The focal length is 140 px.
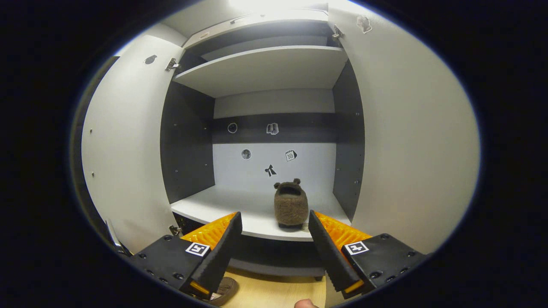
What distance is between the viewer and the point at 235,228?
0.123m

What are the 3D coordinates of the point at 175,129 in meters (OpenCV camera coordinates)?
(-0.319, -0.100, 0.346)

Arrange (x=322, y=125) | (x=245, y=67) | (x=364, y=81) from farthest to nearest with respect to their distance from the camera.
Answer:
(x=322, y=125) → (x=245, y=67) → (x=364, y=81)

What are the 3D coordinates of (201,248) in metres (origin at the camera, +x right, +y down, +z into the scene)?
(-0.050, 0.071, 0.063)

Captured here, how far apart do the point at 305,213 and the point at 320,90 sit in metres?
0.477

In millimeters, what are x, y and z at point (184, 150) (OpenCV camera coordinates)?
(-309, -26, 397)

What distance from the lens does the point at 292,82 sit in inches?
16.09

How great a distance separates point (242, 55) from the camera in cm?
23.8

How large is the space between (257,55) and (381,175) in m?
0.378

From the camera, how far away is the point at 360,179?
240 millimetres

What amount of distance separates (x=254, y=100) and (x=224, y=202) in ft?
1.475

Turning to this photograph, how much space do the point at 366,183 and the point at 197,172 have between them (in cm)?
53.2

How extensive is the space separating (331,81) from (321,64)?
118 millimetres

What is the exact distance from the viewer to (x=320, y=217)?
12.7 centimetres

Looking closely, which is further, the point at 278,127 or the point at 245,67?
the point at 278,127

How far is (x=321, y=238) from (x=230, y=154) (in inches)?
20.47

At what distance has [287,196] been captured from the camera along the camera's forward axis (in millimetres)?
272

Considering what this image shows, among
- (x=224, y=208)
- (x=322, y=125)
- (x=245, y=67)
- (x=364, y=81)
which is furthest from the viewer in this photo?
(x=322, y=125)

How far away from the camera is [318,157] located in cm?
48.4

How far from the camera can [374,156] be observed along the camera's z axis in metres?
0.167

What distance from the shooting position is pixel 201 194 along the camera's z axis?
1.479 feet

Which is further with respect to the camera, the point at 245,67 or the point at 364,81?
the point at 245,67

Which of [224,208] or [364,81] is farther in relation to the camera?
[224,208]
